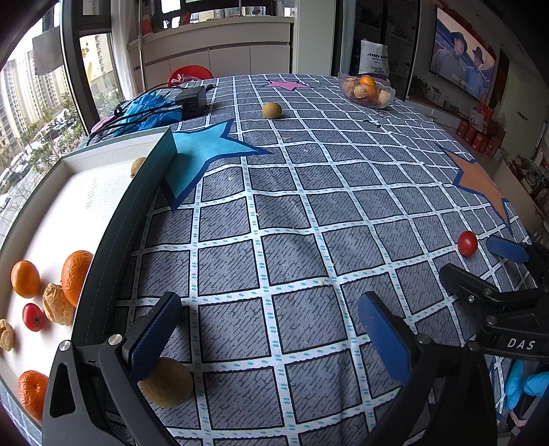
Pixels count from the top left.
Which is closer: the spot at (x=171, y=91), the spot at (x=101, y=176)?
The spot at (x=101, y=176) is closer to the camera.
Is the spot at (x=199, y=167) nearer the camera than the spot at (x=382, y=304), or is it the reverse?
The spot at (x=382, y=304) is closest.
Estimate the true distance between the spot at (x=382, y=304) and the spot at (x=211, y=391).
Roughly 96 mm.
